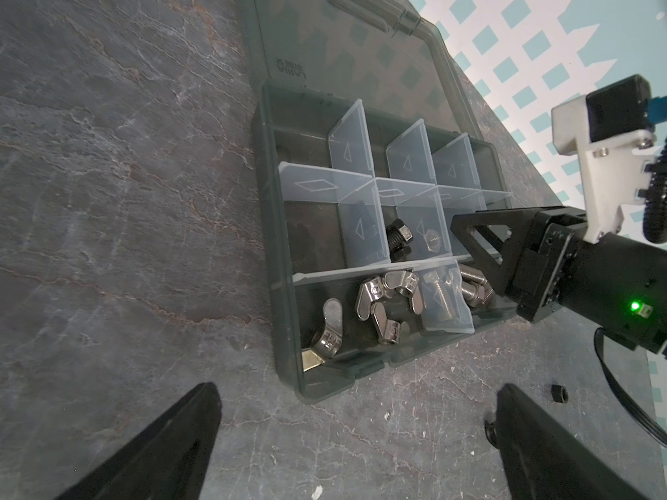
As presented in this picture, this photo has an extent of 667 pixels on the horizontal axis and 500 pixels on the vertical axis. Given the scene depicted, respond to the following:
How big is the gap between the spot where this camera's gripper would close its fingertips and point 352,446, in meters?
0.153

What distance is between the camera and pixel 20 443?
142 mm

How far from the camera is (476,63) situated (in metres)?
0.463

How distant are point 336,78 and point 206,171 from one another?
17.0 centimetres

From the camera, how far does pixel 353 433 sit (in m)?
0.220

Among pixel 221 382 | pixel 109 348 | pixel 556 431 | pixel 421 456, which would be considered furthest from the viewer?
pixel 421 456

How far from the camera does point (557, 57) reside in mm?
412

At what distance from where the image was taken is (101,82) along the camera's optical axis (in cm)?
18.8

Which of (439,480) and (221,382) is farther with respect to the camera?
(439,480)

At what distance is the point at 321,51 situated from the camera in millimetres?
287

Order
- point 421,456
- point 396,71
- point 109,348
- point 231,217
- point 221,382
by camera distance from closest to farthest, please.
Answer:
point 109,348
point 221,382
point 231,217
point 421,456
point 396,71

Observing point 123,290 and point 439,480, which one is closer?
point 123,290

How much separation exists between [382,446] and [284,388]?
9.8cm

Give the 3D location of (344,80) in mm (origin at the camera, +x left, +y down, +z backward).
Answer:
(-13, -170, -295)

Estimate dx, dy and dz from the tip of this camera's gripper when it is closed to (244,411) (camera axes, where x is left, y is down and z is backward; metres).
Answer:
(0.063, 0.048, -0.092)

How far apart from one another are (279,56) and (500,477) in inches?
17.43

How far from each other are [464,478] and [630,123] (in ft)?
0.985

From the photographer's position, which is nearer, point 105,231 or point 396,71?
point 105,231

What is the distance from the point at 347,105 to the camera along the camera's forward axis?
22.7 cm

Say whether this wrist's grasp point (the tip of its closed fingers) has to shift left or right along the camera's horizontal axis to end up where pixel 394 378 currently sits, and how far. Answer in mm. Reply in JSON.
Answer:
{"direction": "right", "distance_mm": 49}

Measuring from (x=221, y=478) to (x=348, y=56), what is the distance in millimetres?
363

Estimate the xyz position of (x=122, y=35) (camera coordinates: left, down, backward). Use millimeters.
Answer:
(144, -138, -200)

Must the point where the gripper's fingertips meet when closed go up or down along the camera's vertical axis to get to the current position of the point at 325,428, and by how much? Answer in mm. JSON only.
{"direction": "down", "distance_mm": 74}

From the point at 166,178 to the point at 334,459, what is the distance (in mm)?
219

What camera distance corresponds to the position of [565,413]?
37.8 cm

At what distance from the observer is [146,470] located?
0.246 feet

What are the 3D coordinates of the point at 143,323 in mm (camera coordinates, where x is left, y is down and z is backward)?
(109, 39, -172)
